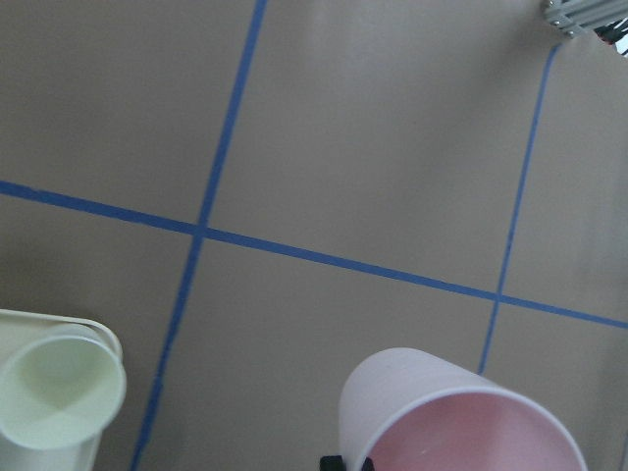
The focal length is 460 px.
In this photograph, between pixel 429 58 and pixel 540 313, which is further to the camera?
pixel 540 313

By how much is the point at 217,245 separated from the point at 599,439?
70.0 cm

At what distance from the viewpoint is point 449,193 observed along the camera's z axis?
55.1 cm

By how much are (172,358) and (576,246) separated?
1.903 feet

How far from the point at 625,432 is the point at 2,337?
90.4 cm

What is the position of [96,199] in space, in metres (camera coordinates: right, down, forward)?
(-0.181, -0.032, 0.379)

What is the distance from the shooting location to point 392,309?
0.522 meters

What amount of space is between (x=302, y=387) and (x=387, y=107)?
314 mm

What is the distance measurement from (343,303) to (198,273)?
161mm

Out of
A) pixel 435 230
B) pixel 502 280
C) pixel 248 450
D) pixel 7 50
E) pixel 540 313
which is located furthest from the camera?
pixel 540 313

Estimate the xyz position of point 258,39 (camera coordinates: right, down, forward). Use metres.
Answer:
(-0.053, -0.188, 0.432)

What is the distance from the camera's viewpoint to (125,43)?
0.381 meters

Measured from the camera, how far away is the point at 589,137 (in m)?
0.664

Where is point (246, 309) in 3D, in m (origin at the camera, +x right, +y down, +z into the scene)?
(-0.066, 0.069, 0.444)

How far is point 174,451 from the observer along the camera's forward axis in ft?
1.381

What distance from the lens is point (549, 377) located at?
659 mm

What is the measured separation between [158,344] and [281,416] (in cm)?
14.9

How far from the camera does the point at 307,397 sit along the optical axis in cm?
48.0

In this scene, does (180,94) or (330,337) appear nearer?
(180,94)

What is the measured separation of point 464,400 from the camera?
19.1 cm

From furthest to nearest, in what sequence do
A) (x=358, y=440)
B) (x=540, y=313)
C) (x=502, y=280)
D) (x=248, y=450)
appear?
(x=540, y=313) > (x=502, y=280) > (x=248, y=450) > (x=358, y=440)

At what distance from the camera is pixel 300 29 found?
1.478ft

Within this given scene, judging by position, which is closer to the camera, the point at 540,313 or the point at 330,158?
the point at 330,158
